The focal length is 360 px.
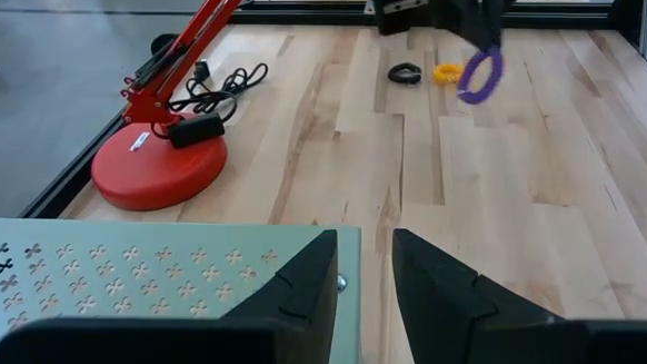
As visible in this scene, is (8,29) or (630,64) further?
(8,29)

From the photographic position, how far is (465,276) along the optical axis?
0.073 meters

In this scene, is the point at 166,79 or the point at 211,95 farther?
the point at 211,95

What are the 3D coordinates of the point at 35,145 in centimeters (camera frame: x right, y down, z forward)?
(-163.4, -20.8, 206.8)

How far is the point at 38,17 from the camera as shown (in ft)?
11.412

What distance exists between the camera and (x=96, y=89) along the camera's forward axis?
245.7cm

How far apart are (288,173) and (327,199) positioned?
0.061 meters

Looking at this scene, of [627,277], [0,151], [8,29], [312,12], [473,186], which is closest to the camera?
[627,277]

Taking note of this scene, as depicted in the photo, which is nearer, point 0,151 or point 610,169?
point 610,169

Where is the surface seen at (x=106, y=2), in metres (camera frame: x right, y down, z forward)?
(-2.185, -1.802, 3.641)

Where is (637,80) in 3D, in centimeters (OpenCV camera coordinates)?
(45.1, -14.5, 49.7)

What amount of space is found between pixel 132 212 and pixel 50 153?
208.6 cm

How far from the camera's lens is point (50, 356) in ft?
0.118

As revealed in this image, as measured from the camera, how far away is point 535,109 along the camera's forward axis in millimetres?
465

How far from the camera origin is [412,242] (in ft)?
0.309

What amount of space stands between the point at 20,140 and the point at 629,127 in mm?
2720

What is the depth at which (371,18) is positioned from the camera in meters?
0.672

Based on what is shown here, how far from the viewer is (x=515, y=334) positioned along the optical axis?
0.048 m

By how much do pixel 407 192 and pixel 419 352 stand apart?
0.305 meters

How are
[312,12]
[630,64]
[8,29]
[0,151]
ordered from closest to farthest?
[630,64], [312,12], [0,151], [8,29]

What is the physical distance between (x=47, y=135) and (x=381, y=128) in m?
2.384

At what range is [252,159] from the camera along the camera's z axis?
433mm

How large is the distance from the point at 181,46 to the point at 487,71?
0.426 meters
